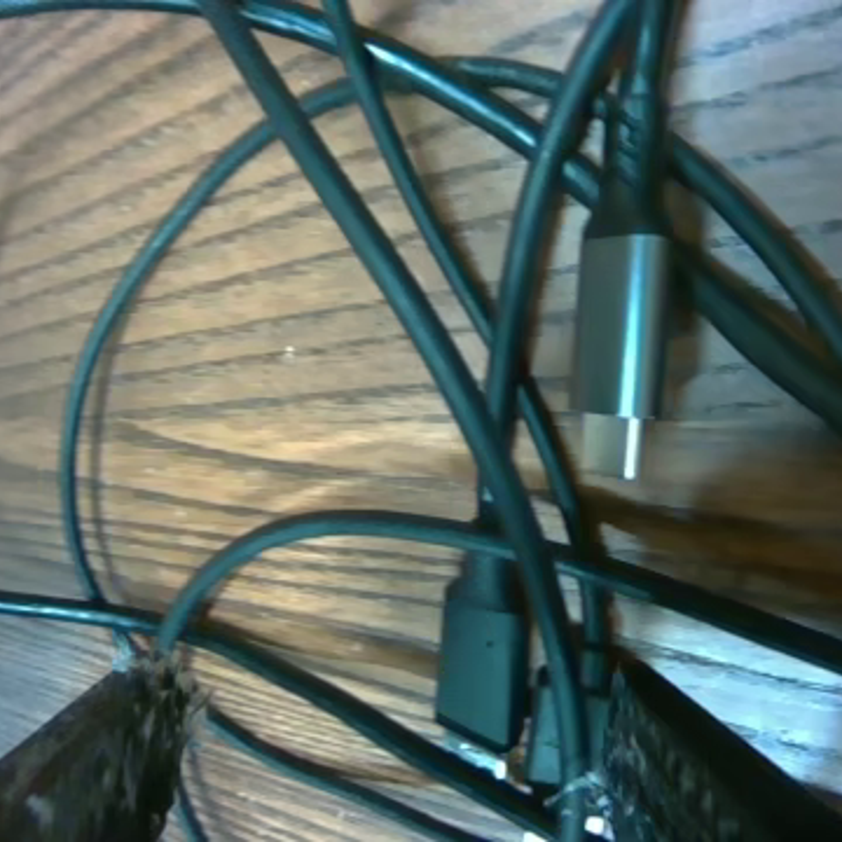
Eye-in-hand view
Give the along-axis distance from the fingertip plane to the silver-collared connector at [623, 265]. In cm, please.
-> 1.9 centimetres.
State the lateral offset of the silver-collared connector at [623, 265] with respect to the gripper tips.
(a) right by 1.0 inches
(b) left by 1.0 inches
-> a
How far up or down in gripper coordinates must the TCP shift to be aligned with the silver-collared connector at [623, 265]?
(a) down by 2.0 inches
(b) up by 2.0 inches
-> b
